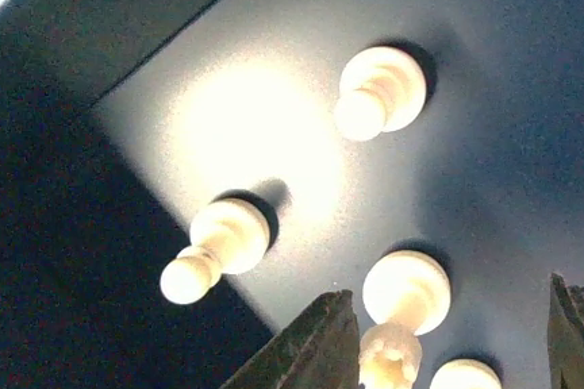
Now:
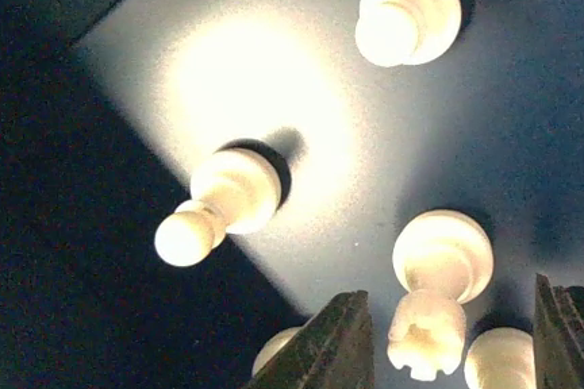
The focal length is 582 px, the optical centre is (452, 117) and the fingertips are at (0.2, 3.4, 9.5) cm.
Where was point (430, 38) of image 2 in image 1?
[398, 112]
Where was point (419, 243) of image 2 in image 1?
[386, 280]
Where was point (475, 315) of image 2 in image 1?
[433, 347]
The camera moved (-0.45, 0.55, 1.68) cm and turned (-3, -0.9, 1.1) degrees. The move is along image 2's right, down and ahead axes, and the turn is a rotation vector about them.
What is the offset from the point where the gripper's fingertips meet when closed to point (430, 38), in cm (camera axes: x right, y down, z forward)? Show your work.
Match in image 1: (398, 112)
Lens distortion: small
Corrected for the turn = (398, 112) rotated by (3, 0.9, -1.1) degrees = (407, 82)
Parallax in y = 82 - 38 = 44 px
Pixels from centre = 82 - 117 = -35 px
Depth = (focal length · move down - pixels from centre · move ahead) / parallax = (582 · 0.55 - (-35) · 1.68) / 44 = (320.1 - (-58.8)) / 44 = 378.9 / 44 = 8.6 cm
Right of the camera = (x - centre x) · depth / focal length = (430 - 452) · 8.6 / 582 = -0.3 cm
Down from the camera = (y - centre y) · depth / focal length = (38 - 117) · 8.6 / 582 = -1.2 cm
From the fingertips = (right, down, depth) - fingertips = (-0.3, -1.2, 8.6) - (0.2, 3.4, 9.5) = (-0.5, -4.6, -0.9) cm
Between the fingers? no
